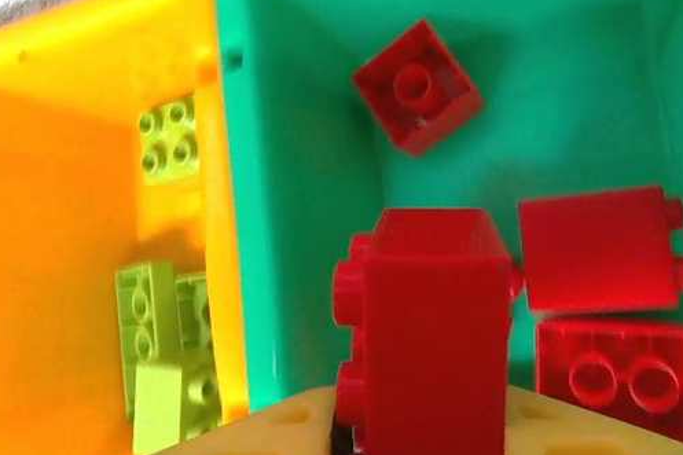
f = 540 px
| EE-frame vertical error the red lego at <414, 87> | 3.2 centimeters up |
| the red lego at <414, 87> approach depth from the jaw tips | 10.9 centimeters |
